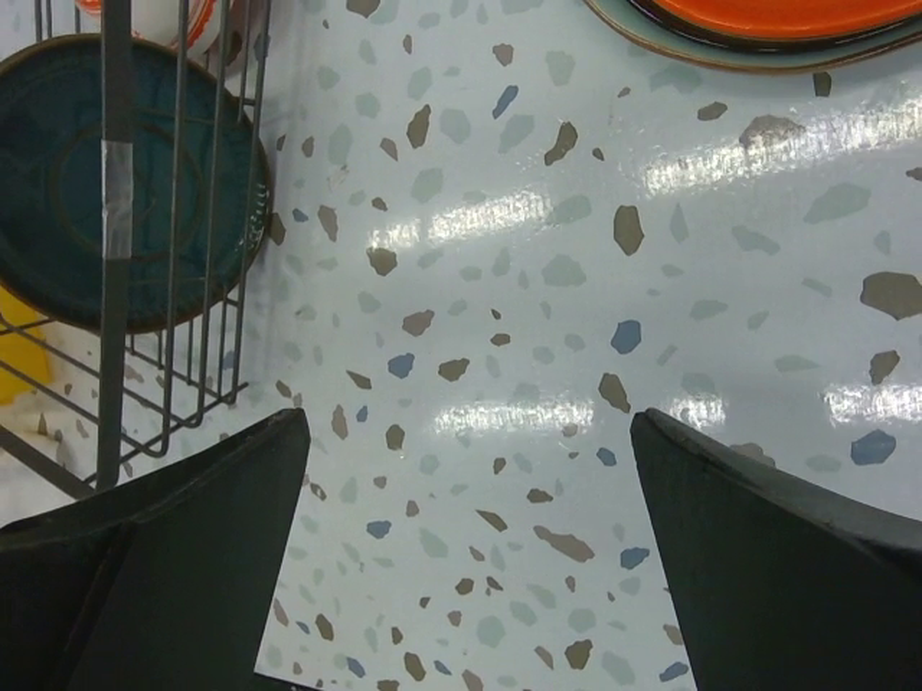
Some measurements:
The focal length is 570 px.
Relative to where the hand is now, is the teal plate @ (52, 79) left or right?
Left
Give the depth of the teal plate @ (52, 79) relative to the camera. No need to be exact.
About 9 in
